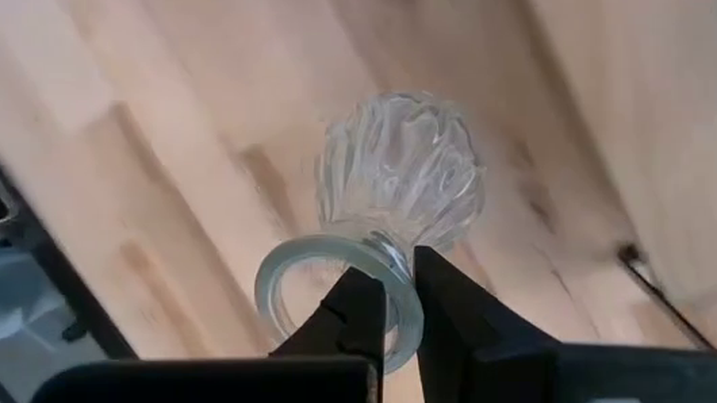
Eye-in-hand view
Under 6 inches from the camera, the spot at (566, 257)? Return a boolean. False
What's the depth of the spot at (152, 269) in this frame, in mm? 267
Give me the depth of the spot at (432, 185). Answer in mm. 142
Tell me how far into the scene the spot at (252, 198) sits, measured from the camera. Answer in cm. 24.3
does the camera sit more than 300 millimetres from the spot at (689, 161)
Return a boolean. False
